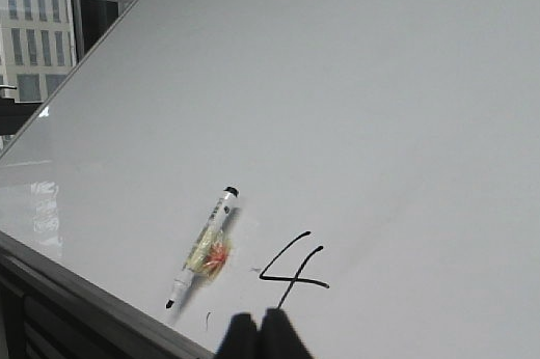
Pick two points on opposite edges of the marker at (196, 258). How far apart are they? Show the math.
True size: about 12.7 cm
Edge pixels: (169, 308), (234, 189)
Size in pixels = sqrt((234 - 169)^2 + (308 - 189)^2) = 136 px
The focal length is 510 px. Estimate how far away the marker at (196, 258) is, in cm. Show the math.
Depth = focal length * true size / size in pixels = 510 * 12.7 / 136 = 47.6 cm
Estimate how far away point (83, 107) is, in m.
0.84
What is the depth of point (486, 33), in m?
0.46
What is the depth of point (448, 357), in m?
0.32
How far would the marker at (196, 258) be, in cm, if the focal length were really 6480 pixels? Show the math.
Depth = focal length * true size / size in pixels = 6480 * 12.7 / 136 = 605.1 cm
